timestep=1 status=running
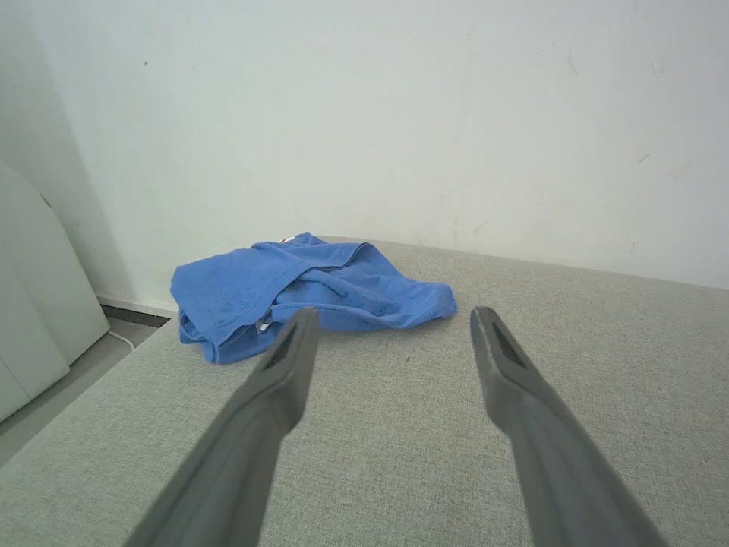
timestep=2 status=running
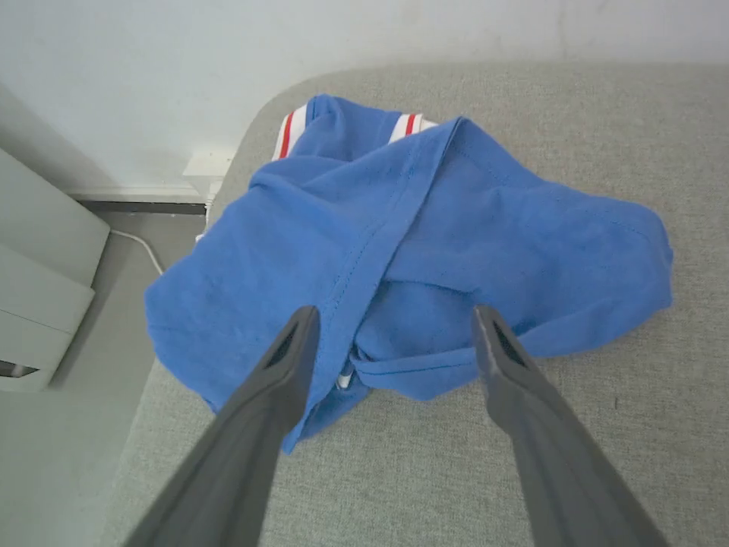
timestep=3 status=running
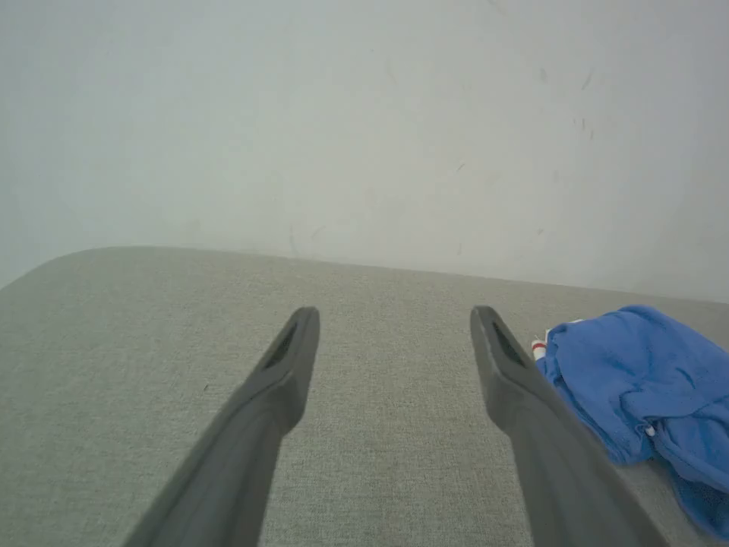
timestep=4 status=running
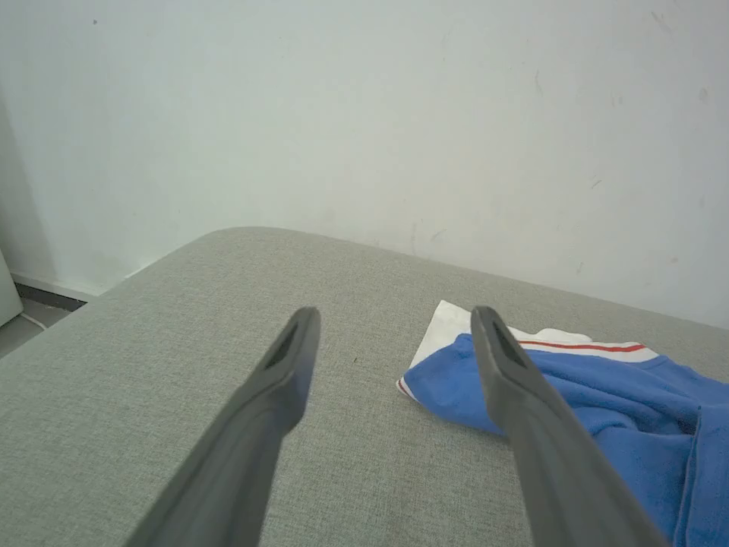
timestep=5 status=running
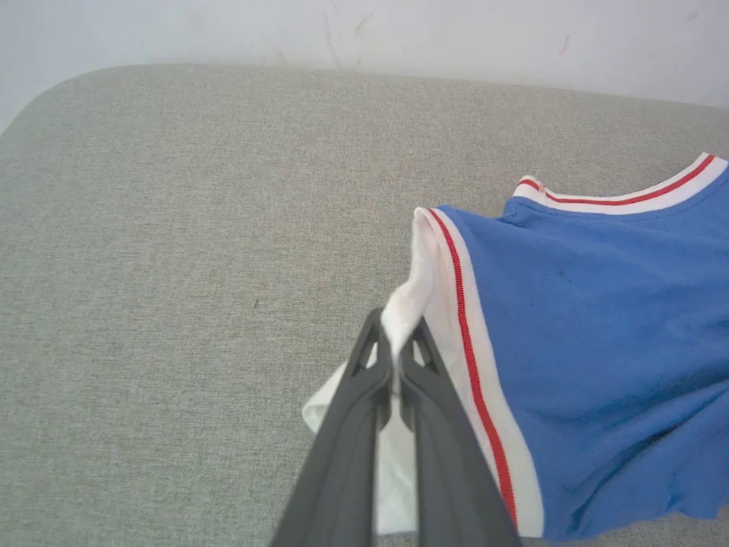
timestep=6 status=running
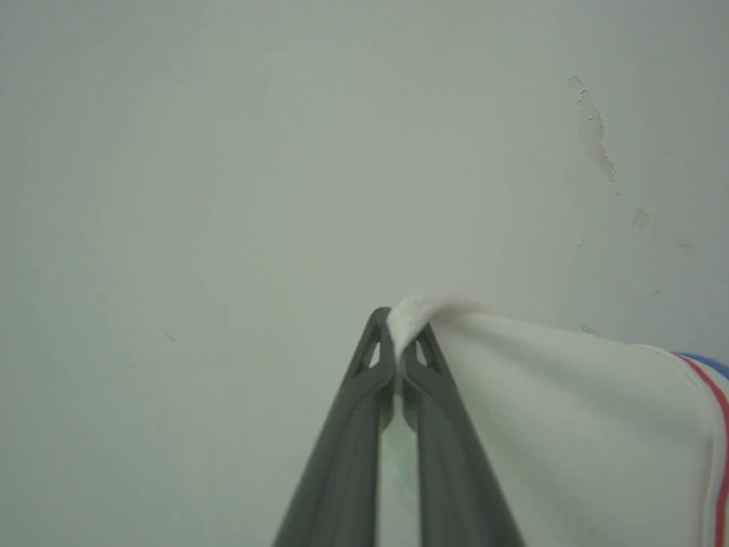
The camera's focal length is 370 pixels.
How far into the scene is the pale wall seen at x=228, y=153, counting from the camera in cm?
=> Its depth is about 28.8 cm.
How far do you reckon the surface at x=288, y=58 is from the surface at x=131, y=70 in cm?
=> They're about 13.4 cm apart.
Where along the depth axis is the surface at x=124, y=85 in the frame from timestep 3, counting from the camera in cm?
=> 49.2 cm from the camera.
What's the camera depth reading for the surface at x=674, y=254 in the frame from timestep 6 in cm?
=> 27.8 cm, roughly.
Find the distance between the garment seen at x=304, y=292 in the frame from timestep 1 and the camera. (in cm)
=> Looks like 33.0 cm.
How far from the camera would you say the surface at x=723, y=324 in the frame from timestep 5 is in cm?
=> 17.5 cm or so.
